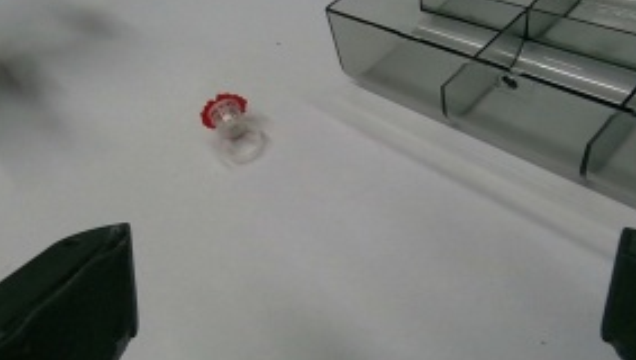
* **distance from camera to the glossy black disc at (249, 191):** Not in frame
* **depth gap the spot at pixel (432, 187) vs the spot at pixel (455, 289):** 31 mm
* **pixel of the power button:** Power button not visible
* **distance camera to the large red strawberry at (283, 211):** Not in frame
